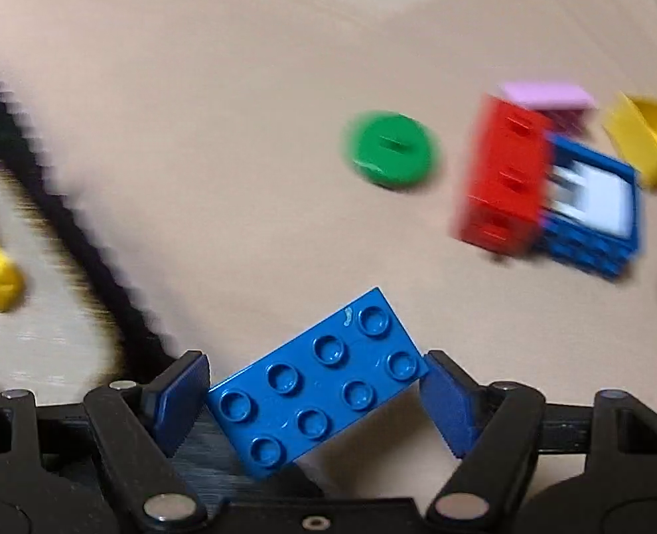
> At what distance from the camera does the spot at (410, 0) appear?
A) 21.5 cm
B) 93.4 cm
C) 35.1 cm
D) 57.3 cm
C
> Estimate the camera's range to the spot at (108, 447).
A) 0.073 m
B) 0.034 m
A
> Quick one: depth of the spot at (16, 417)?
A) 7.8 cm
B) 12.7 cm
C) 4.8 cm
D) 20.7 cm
A
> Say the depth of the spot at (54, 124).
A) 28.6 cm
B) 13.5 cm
A
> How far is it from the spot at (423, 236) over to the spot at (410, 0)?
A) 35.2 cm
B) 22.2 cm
B
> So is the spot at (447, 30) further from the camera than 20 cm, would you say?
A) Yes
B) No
A
